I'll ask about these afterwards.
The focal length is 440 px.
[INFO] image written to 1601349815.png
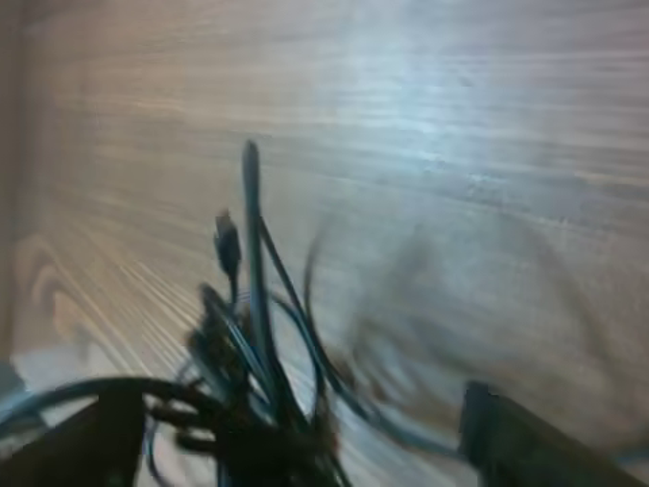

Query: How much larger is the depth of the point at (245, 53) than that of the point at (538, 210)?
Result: 0.107m
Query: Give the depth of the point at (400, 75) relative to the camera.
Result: 0.187m
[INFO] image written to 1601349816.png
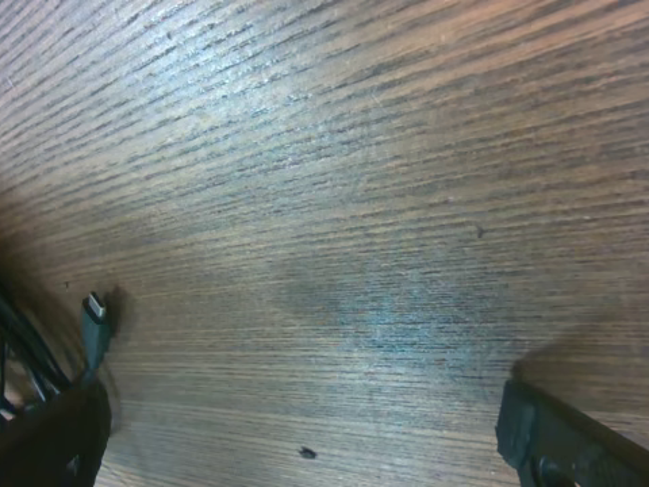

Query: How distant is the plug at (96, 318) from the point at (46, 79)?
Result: 0.083m
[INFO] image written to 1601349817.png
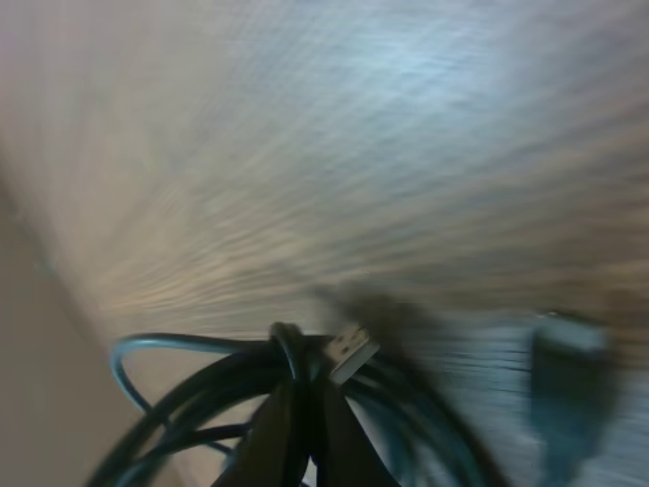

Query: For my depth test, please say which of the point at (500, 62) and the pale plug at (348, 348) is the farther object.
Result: the pale plug at (348, 348)
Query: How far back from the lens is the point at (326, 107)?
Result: 0.089m
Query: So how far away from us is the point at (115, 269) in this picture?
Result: 0.309m
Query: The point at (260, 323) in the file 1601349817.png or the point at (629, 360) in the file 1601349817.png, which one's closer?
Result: the point at (629, 360) in the file 1601349817.png
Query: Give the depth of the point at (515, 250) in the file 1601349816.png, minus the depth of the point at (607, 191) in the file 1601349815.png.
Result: -0.053m
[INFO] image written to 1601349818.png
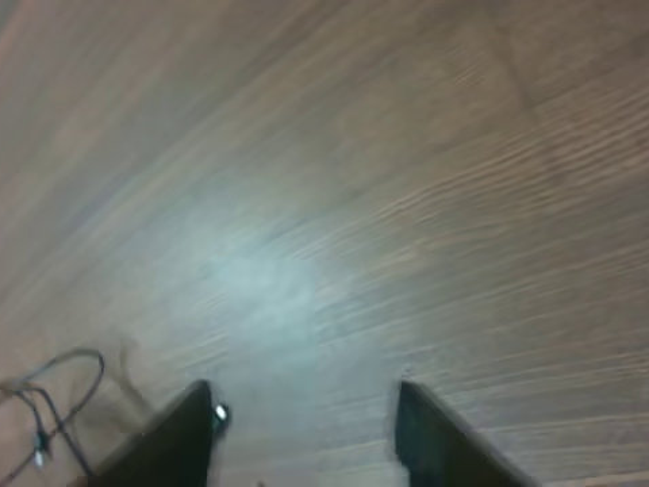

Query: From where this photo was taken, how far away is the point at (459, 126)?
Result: 0.219m
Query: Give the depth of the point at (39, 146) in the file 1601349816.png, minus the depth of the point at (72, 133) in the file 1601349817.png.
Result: -0.101m
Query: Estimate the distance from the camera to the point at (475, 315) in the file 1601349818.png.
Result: 0.222m
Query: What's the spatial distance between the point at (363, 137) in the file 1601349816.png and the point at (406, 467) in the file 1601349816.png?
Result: 0.095m
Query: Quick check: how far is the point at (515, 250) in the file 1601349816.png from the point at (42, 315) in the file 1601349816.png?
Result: 0.184m
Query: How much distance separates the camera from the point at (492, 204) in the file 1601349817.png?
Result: 0.073m
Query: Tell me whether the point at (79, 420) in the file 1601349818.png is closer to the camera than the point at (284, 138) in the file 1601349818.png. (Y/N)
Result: N
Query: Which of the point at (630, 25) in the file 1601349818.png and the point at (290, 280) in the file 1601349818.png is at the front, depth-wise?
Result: the point at (630, 25) in the file 1601349818.png
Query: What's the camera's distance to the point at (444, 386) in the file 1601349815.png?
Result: 0.177m
